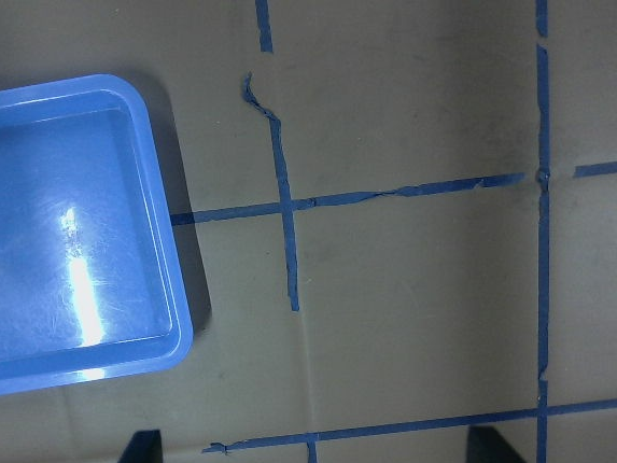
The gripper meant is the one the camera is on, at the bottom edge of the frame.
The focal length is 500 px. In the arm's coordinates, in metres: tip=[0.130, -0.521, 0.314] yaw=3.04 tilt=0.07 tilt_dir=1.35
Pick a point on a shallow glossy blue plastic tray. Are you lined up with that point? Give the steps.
Shallow glossy blue plastic tray: at (55, 285)
Where the gripper would land: (291, 266)
Offset right in the picture ~ -0.225 m
Offset up in the picture ~ -0.015 m
Picture right, in the arm's axes = (cos(yaw), sin(yaw)) = (cos(3.04), sin(3.04)) = (-0.995, 0.101)
Picture up, in the arm's axes = (-sin(yaw), cos(yaw)) = (-0.101, -0.995)
Move = offset right * picture right + offset up * picture up = -0.225 * (-0.995, 0.101) + (-0.015) * (-0.101, -0.995) = (0.225, -0.008) m
Target = tip + move = (0.130, -0.521) + (0.225, -0.008) = (0.355, -0.529) m
Length of the move = sqrt(0.225**2 + (-0.008)**2) = 0.225 m
Lined up (within 0.02 m)? 0.225 >= 0.02, so no
